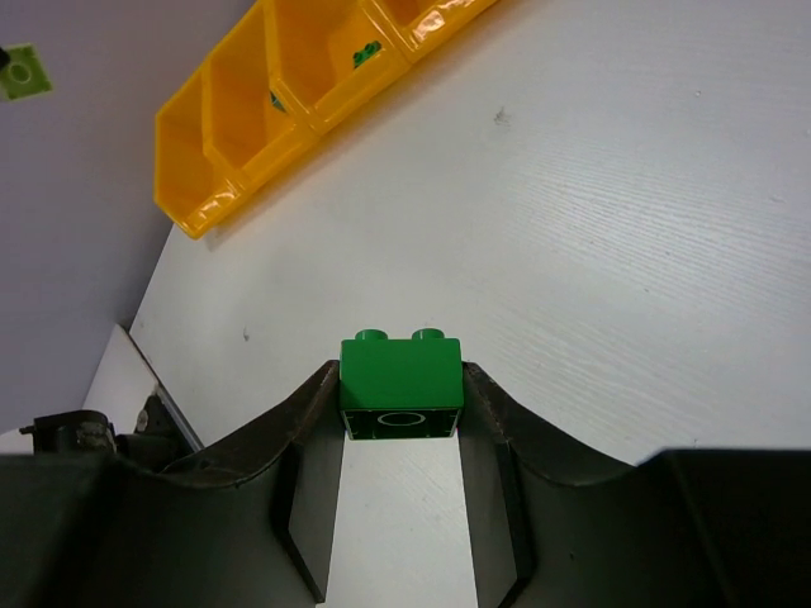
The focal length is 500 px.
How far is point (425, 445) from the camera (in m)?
0.383
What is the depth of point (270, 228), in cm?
57.5
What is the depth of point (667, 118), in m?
0.318
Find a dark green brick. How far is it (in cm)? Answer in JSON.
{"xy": [402, 373], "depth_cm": 12.7}
